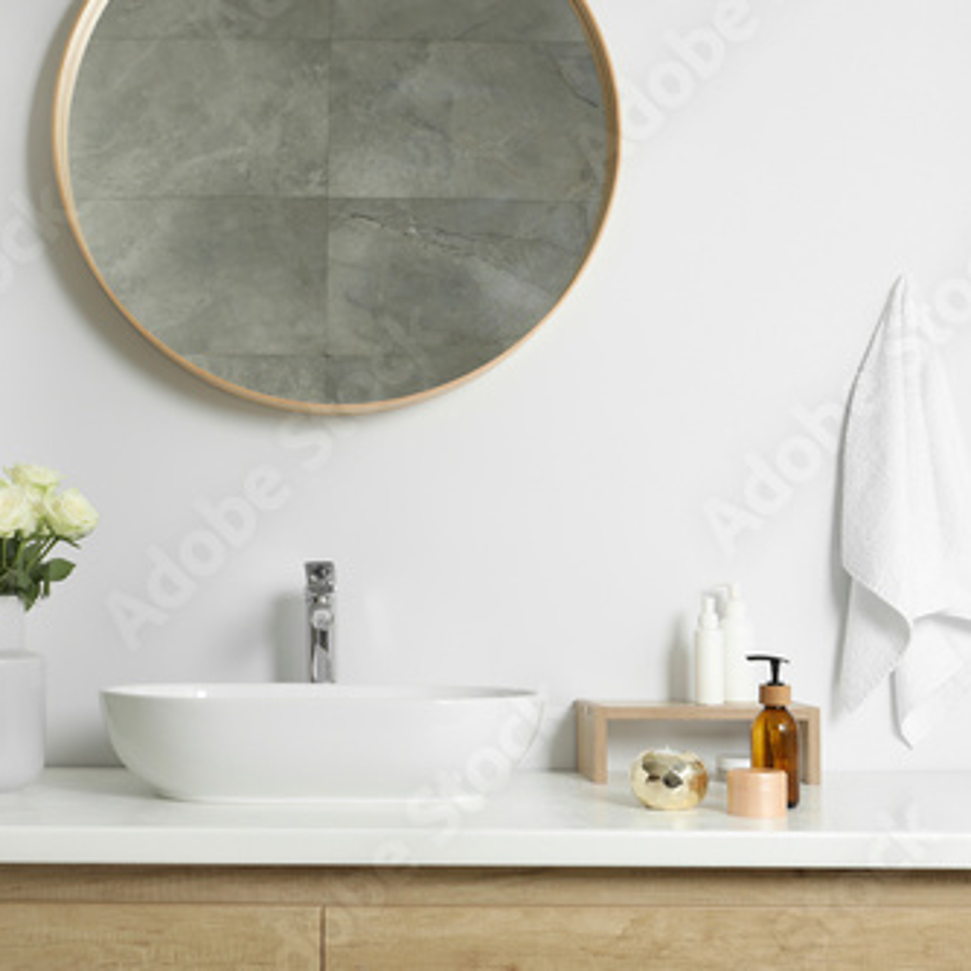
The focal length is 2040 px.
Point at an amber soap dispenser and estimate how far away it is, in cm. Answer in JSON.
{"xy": [777, 728], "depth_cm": 230.7}
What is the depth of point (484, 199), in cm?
258.9
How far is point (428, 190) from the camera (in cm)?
259.0
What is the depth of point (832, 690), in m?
2.566
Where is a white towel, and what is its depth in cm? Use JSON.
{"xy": [917, 533], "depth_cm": 253.8}
